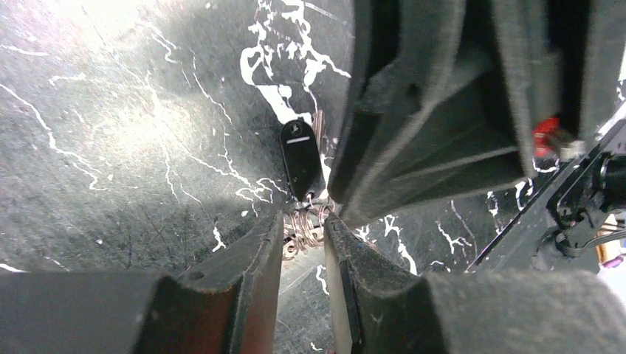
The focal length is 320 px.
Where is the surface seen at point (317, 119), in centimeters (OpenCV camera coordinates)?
(0.6, -3.7, 19.4)

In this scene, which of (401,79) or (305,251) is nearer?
(401,79)

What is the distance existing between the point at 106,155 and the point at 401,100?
13.0 cm

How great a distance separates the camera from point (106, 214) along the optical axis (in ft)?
0.474

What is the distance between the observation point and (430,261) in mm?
235

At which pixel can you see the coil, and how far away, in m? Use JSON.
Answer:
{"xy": [299, 237], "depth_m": 0.187}

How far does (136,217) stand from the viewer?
0.491 ft

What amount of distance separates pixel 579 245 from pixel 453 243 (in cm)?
18.0

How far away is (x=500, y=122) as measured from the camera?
106 mm

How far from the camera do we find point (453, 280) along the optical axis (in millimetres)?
33

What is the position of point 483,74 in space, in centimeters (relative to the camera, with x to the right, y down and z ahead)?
(5.2, -3.1, 9.3)

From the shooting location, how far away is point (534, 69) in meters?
0.083

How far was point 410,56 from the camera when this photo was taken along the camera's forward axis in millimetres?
88

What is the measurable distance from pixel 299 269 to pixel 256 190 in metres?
0.053

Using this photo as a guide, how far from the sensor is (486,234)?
0.874 feet

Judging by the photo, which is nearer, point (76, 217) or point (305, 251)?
point (76, 217)

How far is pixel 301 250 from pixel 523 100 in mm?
134

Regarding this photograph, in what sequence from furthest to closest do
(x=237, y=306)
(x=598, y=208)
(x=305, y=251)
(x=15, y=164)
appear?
(x=598, y=208), (x=305, y=251), (x=15, y=164), (x=237, y=306)
